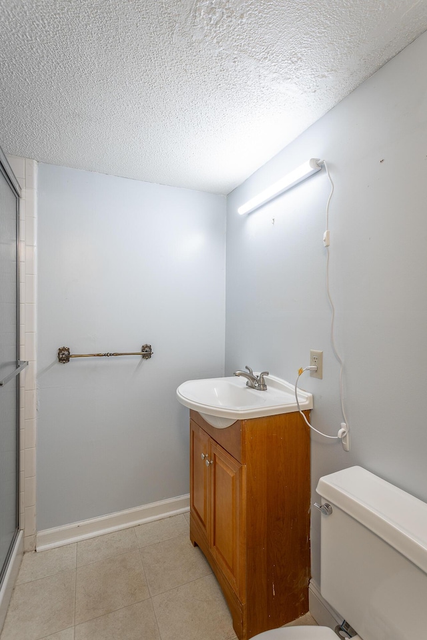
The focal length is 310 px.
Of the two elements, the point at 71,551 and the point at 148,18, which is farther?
the point at 71,551

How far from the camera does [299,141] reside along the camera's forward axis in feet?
4.93

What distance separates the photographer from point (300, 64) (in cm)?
109

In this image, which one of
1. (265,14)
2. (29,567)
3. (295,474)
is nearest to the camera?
(265,14)

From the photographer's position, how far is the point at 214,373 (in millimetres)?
2258

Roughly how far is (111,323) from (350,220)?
1.46 m

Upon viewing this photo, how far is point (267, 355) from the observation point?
5.75 ft

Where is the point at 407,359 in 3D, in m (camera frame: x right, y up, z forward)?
(0.64, -0.13, 1.00)

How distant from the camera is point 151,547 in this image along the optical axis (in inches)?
70.2

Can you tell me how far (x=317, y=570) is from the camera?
1.37 m

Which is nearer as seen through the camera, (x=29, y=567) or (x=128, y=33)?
(x=128, y=33)

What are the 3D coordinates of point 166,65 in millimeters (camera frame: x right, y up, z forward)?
(-168, 908, 1095)

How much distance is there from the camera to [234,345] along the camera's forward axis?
213 centimetres

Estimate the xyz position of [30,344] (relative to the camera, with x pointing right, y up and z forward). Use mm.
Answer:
(-1050, -140, 1760)

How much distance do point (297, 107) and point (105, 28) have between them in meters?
0.79

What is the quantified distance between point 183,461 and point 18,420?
107 centimetres

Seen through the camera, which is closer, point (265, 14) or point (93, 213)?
point (265, 14)

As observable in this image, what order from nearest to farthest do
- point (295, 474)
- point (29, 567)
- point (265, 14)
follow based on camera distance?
point (265, 14), point (295, 474), point (29, 567)

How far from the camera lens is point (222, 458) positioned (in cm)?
141

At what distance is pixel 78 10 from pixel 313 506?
2.02m

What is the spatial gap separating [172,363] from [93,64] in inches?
62.8

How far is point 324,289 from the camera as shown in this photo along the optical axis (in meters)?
1.34

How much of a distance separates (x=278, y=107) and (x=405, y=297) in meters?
0.96
